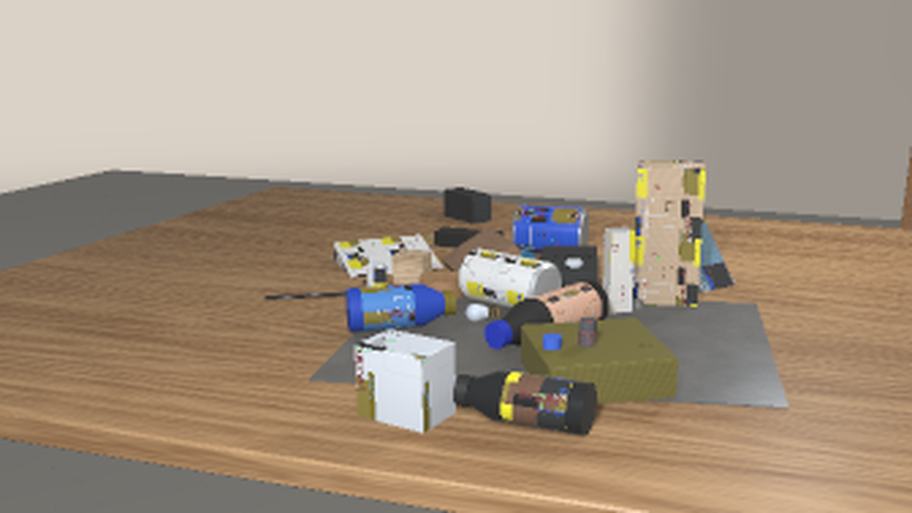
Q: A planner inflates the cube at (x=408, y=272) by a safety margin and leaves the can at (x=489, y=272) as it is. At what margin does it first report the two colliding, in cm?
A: 8.6 cm
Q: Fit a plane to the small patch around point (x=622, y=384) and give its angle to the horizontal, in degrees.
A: 90°
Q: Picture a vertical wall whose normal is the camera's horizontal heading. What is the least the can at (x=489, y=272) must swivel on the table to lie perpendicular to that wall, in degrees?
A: 47°
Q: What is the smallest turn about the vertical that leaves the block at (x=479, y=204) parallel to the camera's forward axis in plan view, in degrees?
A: 35°
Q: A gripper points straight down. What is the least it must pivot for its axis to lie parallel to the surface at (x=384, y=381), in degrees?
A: 0°
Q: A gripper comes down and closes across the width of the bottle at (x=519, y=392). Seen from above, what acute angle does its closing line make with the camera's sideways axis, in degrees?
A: 65°
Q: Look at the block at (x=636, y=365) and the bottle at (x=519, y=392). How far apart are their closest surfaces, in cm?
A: 1.3 cm
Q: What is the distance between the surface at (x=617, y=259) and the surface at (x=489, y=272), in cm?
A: 15.9 cm
